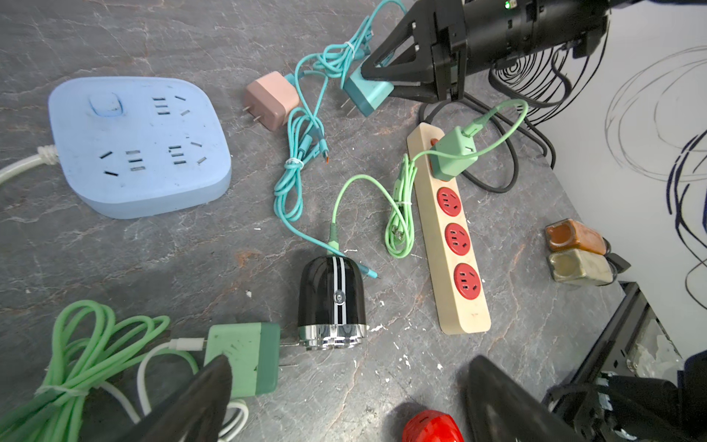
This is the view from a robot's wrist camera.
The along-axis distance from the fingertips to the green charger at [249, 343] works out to 51 mm.
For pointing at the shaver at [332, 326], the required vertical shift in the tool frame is down.
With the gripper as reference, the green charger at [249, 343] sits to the left.
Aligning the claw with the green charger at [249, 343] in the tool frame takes 68 mm left and 53 mm down.
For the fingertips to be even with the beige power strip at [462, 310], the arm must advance 125 mm.
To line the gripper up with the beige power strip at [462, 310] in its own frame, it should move 114 mm right and 100 mm down.
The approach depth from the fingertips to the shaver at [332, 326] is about 71 mm.
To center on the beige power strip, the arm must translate right.
